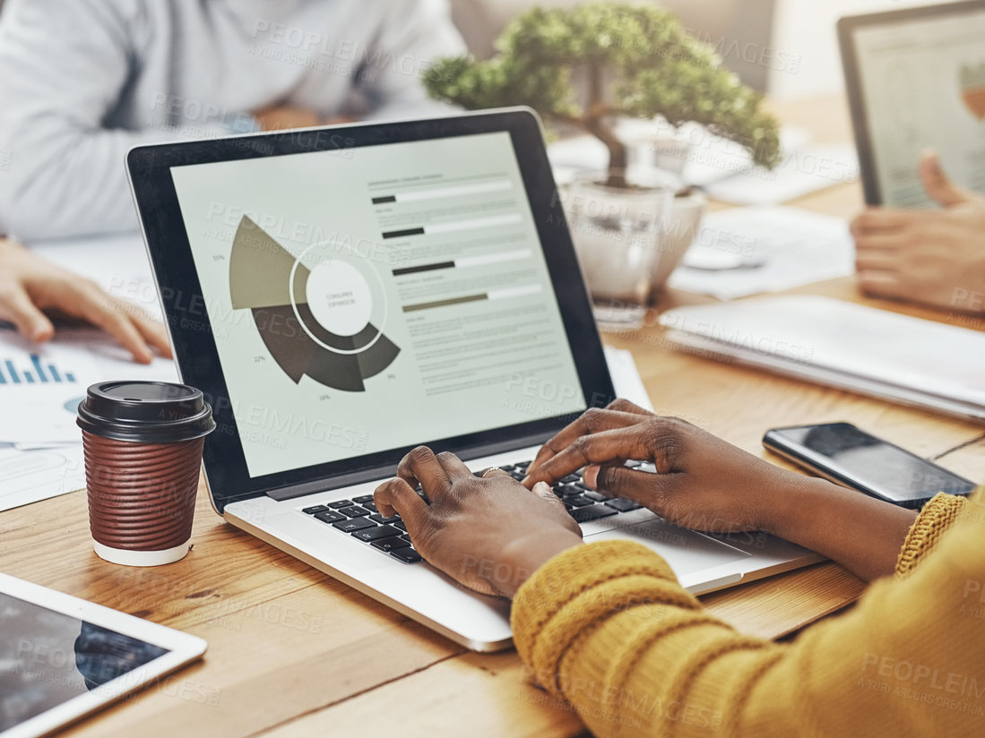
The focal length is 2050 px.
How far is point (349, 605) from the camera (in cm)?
107.6
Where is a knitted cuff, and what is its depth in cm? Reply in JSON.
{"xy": [585, 598], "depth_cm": 100.4}
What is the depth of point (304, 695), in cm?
99.0
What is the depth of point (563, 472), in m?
1.168
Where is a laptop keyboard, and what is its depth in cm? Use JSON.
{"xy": [396, 528], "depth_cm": 113.5}
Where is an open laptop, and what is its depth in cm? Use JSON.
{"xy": [390, 338], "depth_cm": 124.7}
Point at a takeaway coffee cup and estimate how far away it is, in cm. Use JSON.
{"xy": [142, 468], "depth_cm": 109.2}
